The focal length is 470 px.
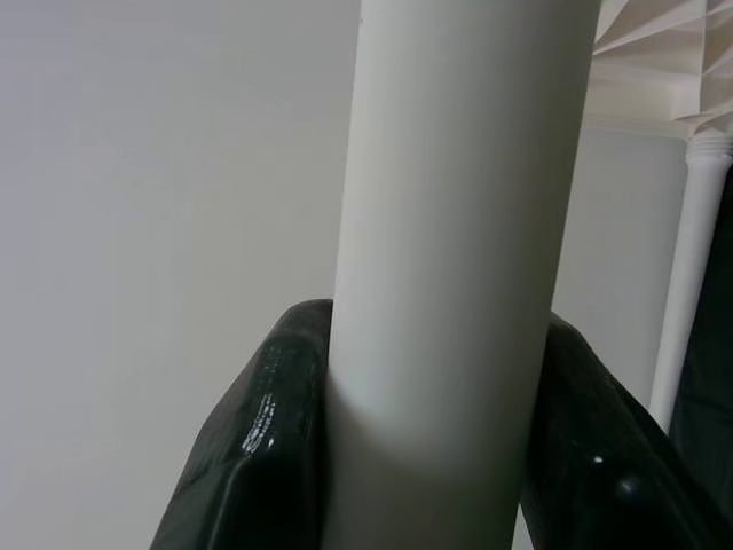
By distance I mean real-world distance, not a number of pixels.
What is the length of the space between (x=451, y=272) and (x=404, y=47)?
3.0 centimetres

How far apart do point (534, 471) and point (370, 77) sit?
0.061 metres

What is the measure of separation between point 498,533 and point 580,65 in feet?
0.222

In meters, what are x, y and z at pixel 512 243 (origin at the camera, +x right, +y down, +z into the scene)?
(0.018, -0.004, 0.061)

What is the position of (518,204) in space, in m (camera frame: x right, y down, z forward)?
(0.019, -0.009, 0.061)

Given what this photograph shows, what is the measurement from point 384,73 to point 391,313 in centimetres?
3.2

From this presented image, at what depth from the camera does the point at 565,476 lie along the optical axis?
0.061 m

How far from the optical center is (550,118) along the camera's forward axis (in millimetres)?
61

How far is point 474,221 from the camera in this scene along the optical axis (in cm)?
6.0

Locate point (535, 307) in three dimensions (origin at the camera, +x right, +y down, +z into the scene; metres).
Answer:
(0.022, 0.005, 0.065)

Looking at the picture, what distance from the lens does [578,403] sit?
64 mm

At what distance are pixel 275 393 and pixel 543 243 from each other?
42mm

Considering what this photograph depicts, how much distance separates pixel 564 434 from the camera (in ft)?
0.205

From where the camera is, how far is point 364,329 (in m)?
0.064

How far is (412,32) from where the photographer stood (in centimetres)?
6.0

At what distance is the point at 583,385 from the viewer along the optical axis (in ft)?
0.216

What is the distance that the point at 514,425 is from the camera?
6.6cm
